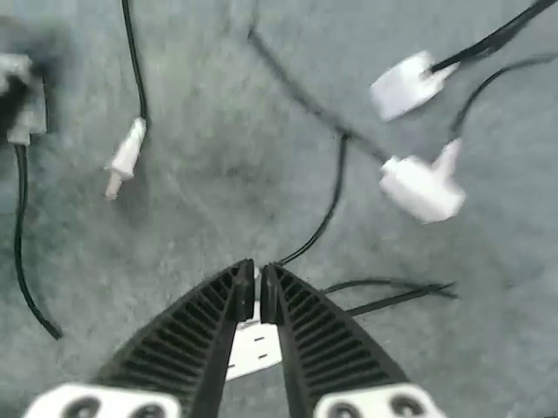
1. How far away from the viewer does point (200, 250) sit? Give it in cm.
Roughly 27 centimeters.
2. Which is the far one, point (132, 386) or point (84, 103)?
Point (84, 103) is further away.
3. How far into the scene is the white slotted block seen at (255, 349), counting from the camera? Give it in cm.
It's 26 centimeters away.
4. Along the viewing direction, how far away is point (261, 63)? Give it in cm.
29 centimeters, roughly.
